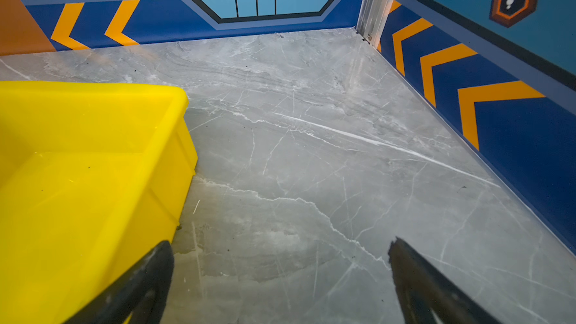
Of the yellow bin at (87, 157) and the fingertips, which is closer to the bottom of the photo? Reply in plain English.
The fingertips are closer to the bottom edge than the yellow bin at (87, 157).
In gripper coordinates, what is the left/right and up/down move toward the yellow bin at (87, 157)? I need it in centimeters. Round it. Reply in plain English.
To line the gripper up with the yellow bin at (87, 157) in its own frame, it should move 19 centimeters to the left and 3 centimeters down.
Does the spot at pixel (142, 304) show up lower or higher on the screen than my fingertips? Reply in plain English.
The spot at pixel (142, 304) is lower in the picture.
